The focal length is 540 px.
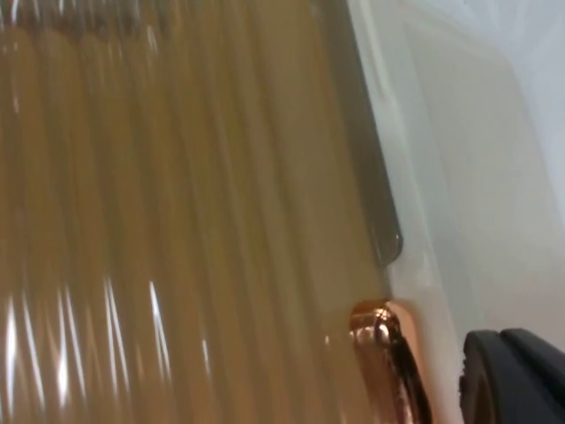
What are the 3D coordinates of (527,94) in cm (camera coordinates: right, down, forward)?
(10.3, -5.4, 23.2)

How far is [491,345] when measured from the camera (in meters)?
0.108

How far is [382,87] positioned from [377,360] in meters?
0.066

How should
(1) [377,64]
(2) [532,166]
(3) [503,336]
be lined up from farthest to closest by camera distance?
1. (2) [532,166]
2. (1) [377,64]
3. (3) [503,336]

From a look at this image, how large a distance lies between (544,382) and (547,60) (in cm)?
17.5

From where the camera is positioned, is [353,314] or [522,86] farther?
[522,86]

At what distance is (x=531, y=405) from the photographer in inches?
3.27

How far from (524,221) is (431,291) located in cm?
10.3

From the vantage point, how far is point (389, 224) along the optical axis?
13.1 centimetres

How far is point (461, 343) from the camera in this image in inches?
4.60

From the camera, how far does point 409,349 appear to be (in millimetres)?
121

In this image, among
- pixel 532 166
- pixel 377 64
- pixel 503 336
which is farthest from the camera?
pixel 532 166

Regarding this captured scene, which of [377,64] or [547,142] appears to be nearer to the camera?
[377,64]

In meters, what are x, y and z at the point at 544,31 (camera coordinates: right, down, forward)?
(0.107, -0.079, 0.226)

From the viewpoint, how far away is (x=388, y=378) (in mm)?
121

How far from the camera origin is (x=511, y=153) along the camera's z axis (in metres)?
0.217

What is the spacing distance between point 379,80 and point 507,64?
12.9 centimetres

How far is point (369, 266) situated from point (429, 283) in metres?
0.015

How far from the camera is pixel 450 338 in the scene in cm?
12.1

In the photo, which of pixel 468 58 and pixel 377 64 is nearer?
pixel 377 64

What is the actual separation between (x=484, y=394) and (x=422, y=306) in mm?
28

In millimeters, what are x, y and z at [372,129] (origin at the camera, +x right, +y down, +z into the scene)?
(22, -23, 136)

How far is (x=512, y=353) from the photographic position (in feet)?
0.340
